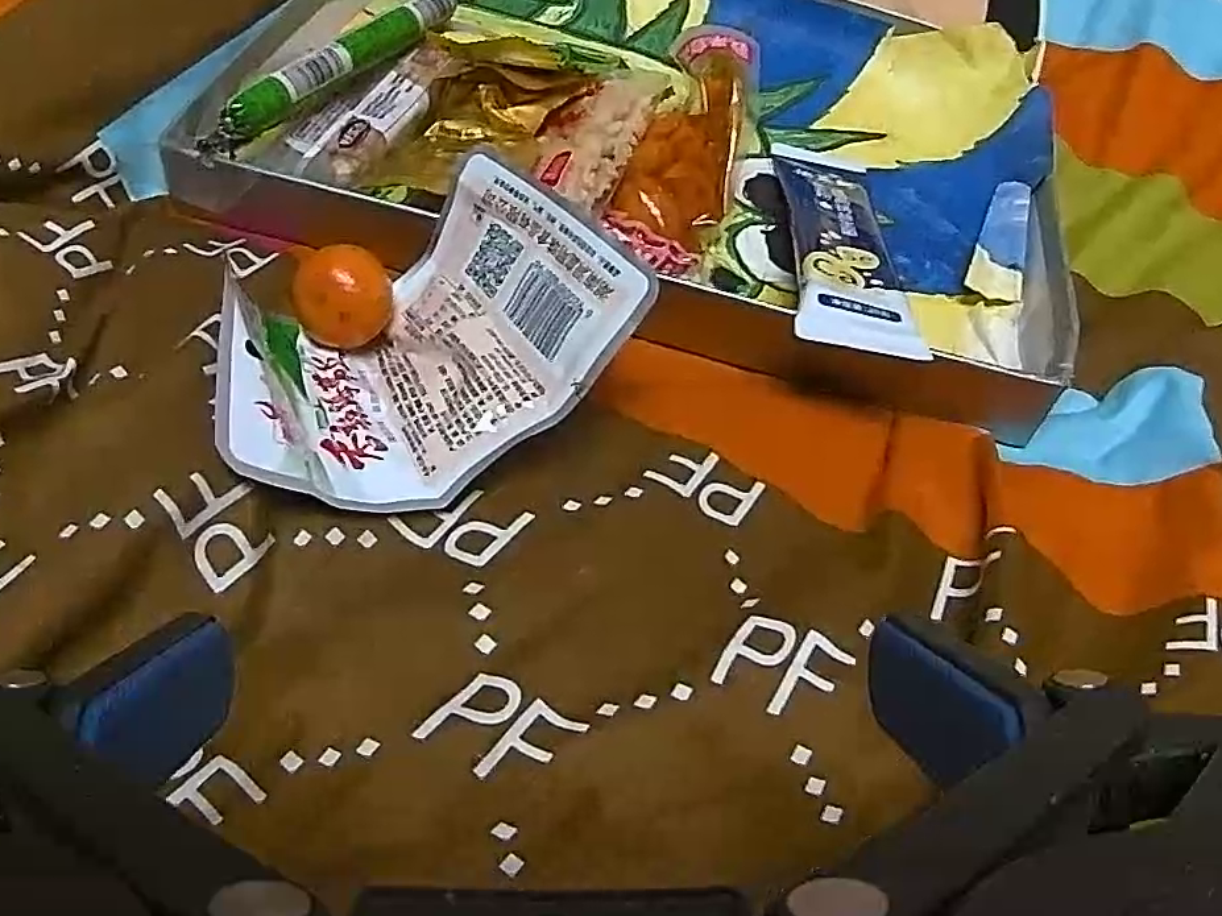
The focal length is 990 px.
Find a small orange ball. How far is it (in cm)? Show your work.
Pixel: (343, 297)
Edges: (342, 244), (342, 349)
Apparent span = 349 − 244 = 105 px
Real span ≈ 3.4 cm
Depth = focal length × real span / apparent span = 990 × 3.4 / 105 = 32.1 cm
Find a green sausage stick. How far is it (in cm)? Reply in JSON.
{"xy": [330, 70], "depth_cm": 35.7}
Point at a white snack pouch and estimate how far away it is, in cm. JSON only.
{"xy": [435, 360], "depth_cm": 30.4}
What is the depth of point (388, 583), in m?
0.244
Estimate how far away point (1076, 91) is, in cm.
44.2
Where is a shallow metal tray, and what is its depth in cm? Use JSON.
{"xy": [923, 386], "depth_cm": 31.5}
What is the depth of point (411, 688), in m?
0.221
